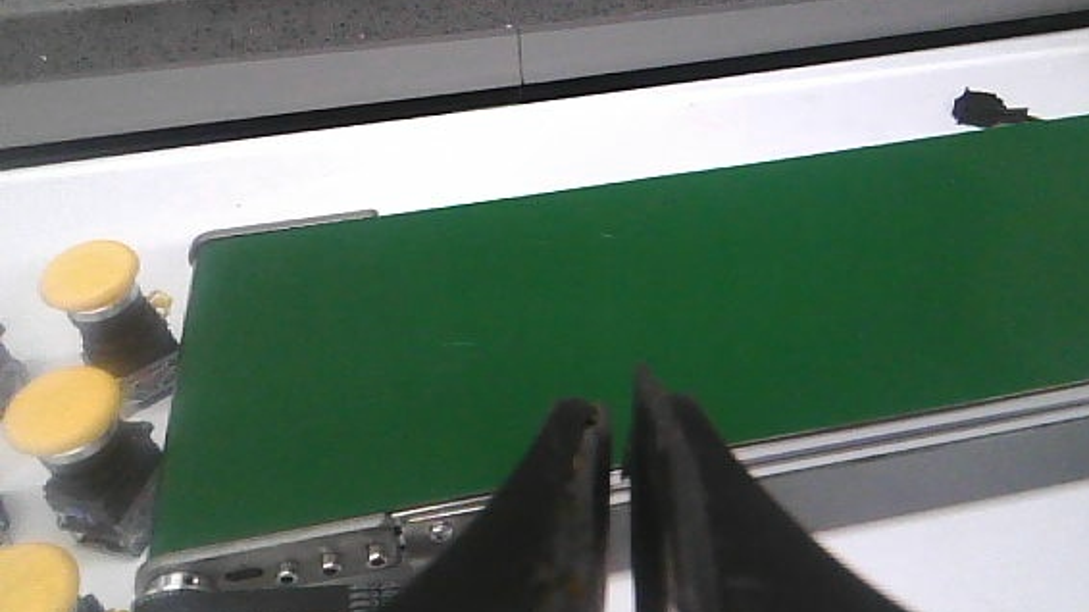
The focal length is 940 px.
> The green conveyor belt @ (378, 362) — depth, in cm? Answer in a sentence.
From the lens, the green conveyor belt @ (378, 362) is about 36.2 centimetres away.
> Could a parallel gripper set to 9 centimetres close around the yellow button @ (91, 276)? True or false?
true
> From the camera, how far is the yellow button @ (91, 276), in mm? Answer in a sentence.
Measured from the camera, the yellow button @ (91, 276) is 390 millimetres away.
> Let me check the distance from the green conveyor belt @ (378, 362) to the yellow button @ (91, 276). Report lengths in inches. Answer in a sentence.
The real-world distance between the green conveyor belt @ (378, 362) and the yellow button @ (91, 276) is approximately 5.2 inches.
